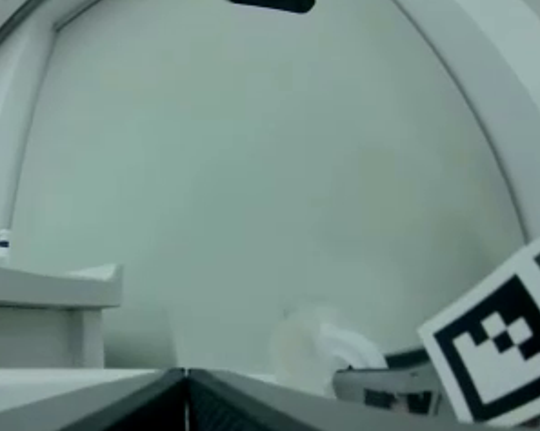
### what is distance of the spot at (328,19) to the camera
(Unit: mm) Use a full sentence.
In this image, the depth of the spot at (328,19) is roughly 807 millimetres.

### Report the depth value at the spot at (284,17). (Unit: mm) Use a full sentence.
Along the camera's viewing axis, the spot at (284,17) is 847 millimetres out.

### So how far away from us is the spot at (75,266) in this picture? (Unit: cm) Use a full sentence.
The distance from the camera to the spot at (75,266) is 66.2 centimetres.

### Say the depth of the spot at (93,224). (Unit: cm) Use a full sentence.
The estimated depth of the spot at (93,224) from the camera is 69.8 centimetres.

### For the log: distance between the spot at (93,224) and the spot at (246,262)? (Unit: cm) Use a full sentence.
The Euclidean distance from the spot at (93,224) to the spot at (246,262) measures 48.9 centimetres.

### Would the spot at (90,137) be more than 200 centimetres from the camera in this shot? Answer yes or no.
No.

